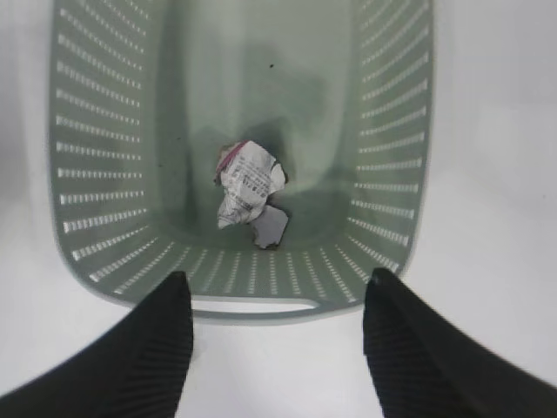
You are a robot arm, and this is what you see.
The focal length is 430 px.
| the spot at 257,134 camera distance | 261 mm. |
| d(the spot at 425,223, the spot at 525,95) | 101 mm. |
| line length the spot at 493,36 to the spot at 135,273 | 249 mm. |
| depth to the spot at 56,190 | 171 mm. |
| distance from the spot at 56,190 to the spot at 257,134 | 122 mm. |
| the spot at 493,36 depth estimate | 267 mm. |
